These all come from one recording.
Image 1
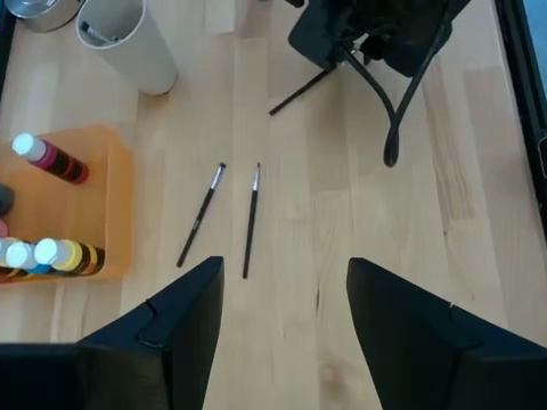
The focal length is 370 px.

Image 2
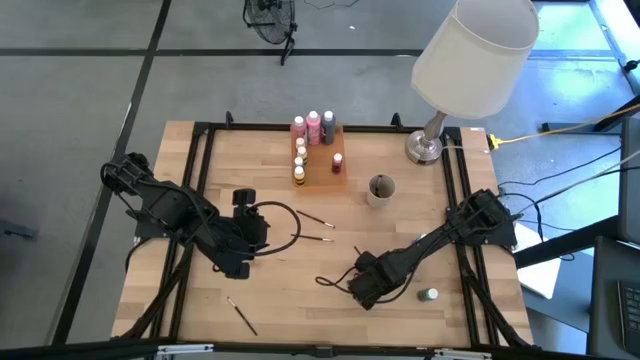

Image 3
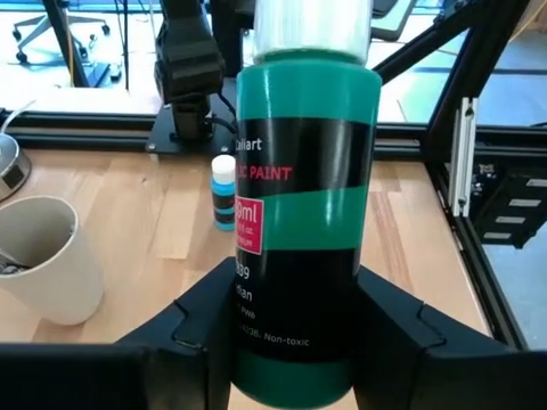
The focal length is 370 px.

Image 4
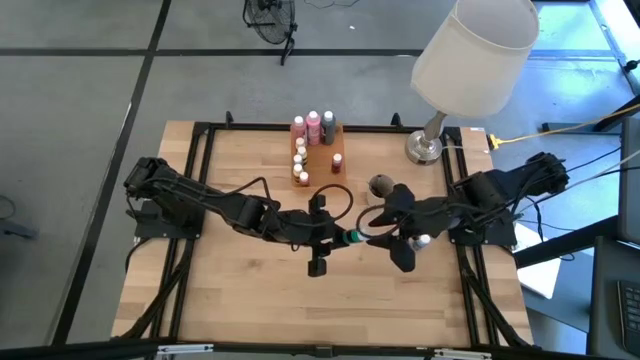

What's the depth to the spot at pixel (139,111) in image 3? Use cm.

60.9 centimeters

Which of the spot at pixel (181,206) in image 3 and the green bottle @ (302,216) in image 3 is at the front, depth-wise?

the green bottle @ (302,216) in image 3

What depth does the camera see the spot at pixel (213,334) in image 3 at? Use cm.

6.3 centimeters

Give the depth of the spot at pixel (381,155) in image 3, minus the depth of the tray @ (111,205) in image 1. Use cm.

15.7 centimeters

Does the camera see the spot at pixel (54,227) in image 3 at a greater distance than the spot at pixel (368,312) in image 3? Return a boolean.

true

